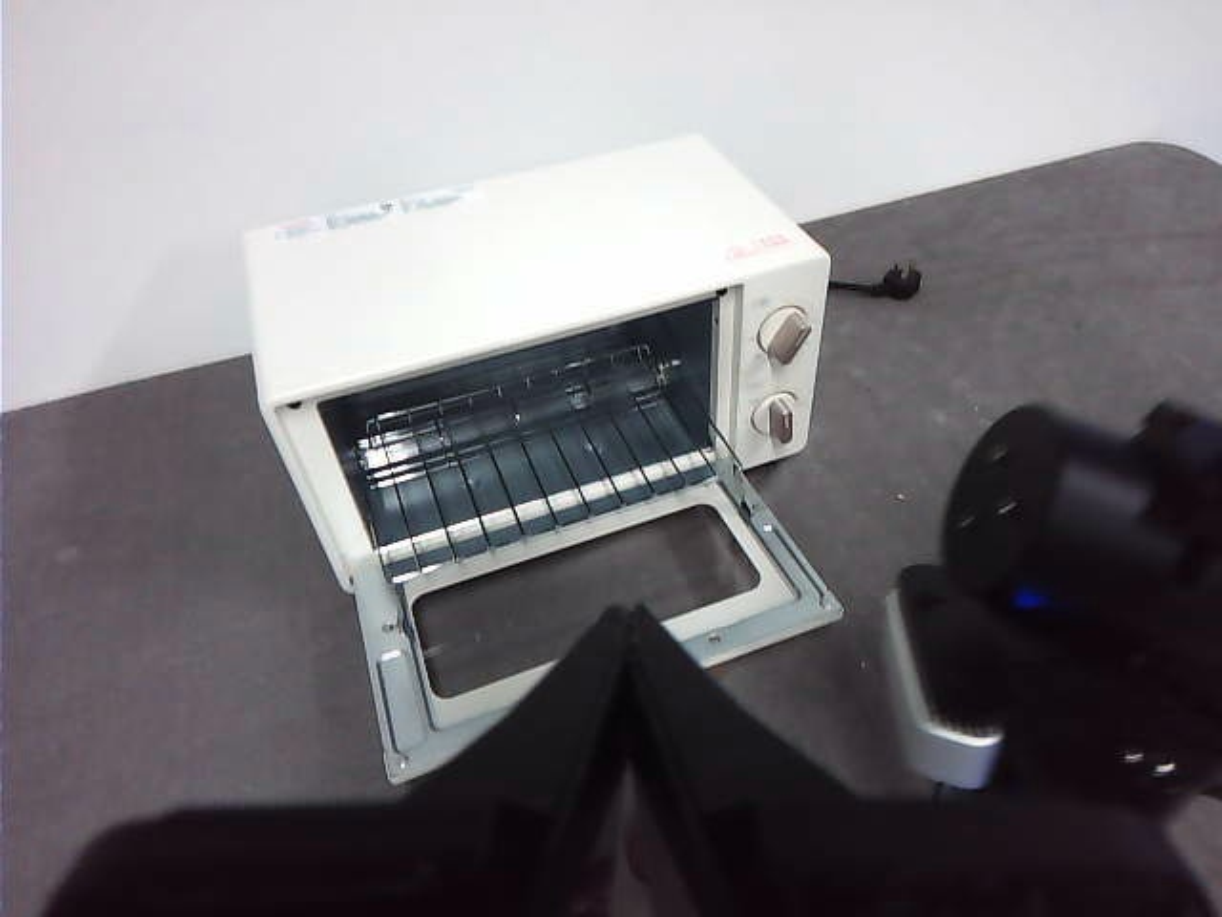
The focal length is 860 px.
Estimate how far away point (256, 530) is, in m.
0.69
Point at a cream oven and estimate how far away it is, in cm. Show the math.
Pixel: (518, 251)
Opposite edges: (308, 515), (820, 338)
Size in pixels = sqrt((820 - 308)^2 + (515 - 338)^2) = 542 px
Physical size ≈ 35.6 cm
Depth = focal length * physical size / size in pixels = 860 * 35.6 / 542 = 56.5 cm
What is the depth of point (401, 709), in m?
0.51
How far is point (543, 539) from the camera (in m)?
0.61
